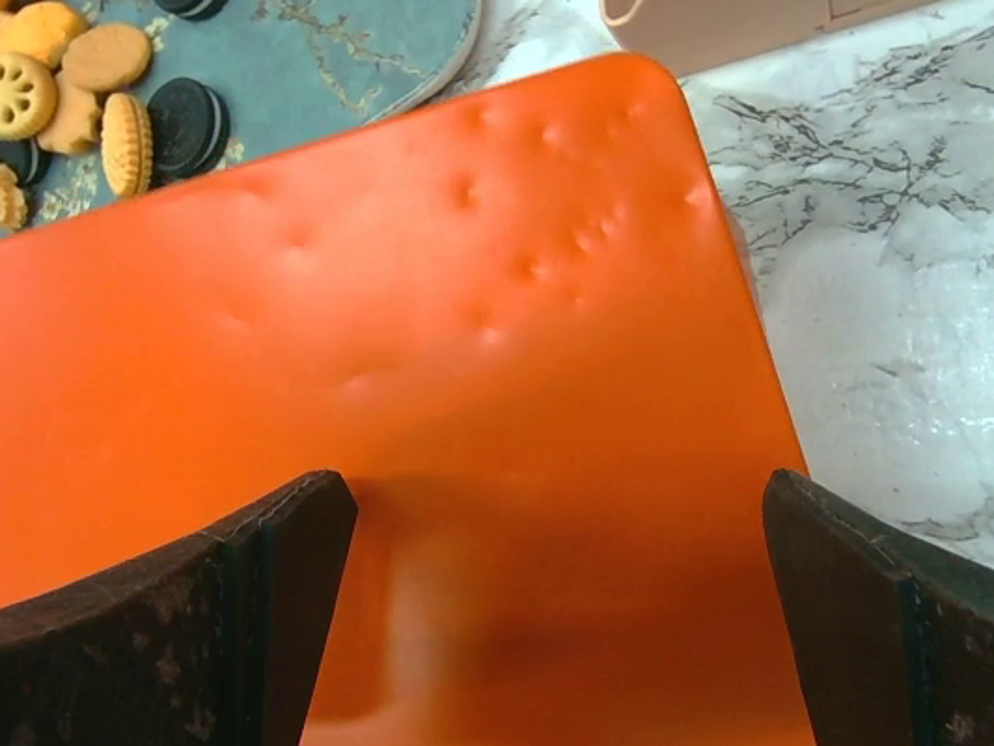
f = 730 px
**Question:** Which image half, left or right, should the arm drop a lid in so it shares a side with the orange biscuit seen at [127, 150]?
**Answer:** left

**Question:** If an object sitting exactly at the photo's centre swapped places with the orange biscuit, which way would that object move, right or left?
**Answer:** left

